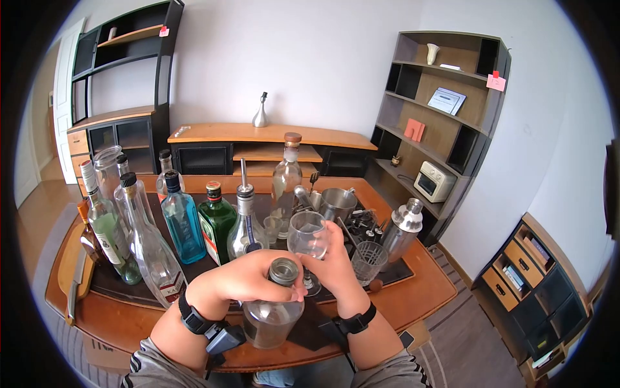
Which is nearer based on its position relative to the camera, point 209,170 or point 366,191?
point 366,191

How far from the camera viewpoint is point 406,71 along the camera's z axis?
164.3 centimetres

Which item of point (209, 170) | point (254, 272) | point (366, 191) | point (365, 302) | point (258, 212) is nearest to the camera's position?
point (254, 272)

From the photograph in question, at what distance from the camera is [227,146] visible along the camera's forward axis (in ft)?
4.458

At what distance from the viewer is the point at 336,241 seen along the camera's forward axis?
0.346 meters

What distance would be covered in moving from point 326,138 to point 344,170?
14.58 inches

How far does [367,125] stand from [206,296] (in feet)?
6.860

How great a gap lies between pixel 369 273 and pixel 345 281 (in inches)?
6.45

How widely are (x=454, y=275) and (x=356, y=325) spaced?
1806 millimetres

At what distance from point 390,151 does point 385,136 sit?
0.184 metres

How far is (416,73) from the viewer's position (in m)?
1.646

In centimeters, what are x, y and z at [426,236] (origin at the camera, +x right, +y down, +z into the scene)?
(100.8, 44.1, 159.9)

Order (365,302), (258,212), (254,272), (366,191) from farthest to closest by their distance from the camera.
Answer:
(366,191)
(258,212)
(365,302)
(254,272)

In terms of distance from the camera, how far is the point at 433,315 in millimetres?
1087

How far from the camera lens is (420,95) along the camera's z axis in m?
1.703

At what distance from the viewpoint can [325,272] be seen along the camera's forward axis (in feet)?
1.021

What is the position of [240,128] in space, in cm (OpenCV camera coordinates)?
(-66.4, -52.3, 157.2)

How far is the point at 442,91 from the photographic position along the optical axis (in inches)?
58.09

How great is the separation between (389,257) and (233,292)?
414mm

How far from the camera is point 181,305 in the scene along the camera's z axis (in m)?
0.186

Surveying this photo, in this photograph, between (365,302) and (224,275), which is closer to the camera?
(224,275)

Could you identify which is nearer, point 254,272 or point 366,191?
point 254,272

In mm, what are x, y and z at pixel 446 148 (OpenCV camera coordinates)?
(1332, -420, 1712)
